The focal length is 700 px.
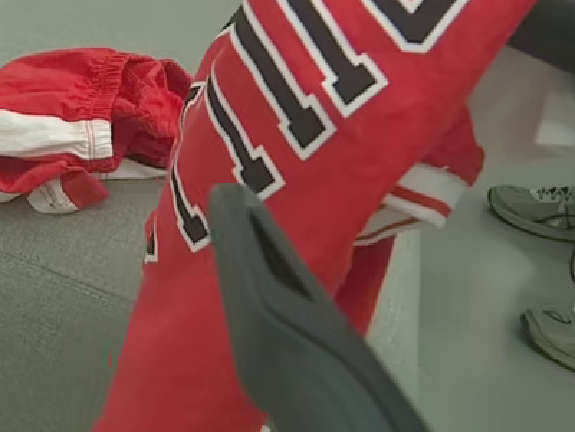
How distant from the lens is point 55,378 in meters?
0.46

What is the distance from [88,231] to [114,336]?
0.08m

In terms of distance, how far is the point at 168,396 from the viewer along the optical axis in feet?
0.83

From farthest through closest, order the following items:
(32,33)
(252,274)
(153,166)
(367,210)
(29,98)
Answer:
(32,33), (153,166), (29,98), (367,210), (252,274)

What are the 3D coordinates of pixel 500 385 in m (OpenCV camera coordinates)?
(0.268, 0.220, 1.027)

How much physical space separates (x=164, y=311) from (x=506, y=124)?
13.9 cm

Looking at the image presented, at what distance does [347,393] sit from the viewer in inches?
3.80

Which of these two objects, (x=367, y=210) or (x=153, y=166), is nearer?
(x=367, y=210)

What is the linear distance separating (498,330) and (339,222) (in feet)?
3.18

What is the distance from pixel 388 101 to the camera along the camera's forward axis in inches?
8.27

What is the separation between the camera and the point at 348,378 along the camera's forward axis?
98mm

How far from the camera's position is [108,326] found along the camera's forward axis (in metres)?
0.45

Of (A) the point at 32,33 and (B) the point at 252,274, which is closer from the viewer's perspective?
(B) the point at 252,274

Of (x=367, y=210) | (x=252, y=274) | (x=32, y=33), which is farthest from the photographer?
(x=32, y=33)

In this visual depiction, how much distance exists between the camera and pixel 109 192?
0.50 m

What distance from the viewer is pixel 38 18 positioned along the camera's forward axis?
809mm

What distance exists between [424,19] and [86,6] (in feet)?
2.57

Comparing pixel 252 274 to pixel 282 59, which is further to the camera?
pixel 282 59

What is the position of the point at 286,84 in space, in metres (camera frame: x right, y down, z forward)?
(0.000, -0.041, 0.223)

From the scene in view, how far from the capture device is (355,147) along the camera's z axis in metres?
0.21

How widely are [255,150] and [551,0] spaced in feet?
0.34

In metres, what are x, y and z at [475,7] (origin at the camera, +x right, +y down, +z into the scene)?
(0.051, -0.058, 0.211)

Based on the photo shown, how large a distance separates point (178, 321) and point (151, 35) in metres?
0.66
